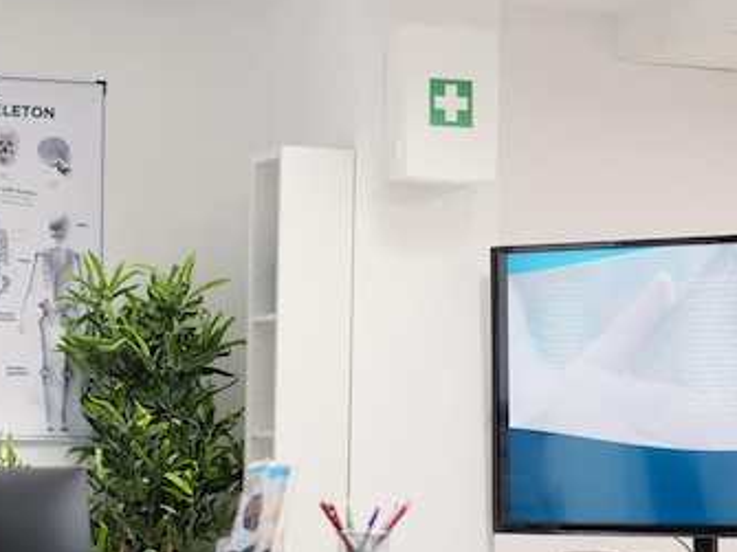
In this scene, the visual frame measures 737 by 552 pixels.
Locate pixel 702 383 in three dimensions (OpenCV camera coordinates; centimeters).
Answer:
(119, 38, 766)

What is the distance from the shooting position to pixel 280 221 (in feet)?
25.8

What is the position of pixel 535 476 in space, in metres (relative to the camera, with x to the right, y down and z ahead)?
(0.61, 0.73, 7.89)

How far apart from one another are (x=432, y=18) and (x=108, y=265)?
5.21 feet

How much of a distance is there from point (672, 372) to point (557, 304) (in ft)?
1.66

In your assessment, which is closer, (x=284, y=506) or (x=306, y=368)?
(x=284, y=506)

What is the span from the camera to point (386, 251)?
7994 mm

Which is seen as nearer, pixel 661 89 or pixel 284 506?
pixel 284 506

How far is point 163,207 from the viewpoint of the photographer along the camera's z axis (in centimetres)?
855

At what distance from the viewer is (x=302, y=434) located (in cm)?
780

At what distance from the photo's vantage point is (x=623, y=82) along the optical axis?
8.90 meters

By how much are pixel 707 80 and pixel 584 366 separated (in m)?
1.76

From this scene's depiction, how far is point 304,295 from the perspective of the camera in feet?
25.8

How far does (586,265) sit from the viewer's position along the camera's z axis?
789 centimetres

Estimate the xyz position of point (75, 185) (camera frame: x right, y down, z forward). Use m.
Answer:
(-1.13, -0.35, 8.44)

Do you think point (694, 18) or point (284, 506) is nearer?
point (284, 506)

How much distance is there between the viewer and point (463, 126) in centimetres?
792

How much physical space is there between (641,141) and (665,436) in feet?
5.39

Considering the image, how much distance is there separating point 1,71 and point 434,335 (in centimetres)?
196

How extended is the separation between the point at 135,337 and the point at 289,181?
820 mm

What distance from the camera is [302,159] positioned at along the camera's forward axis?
785 centimetres
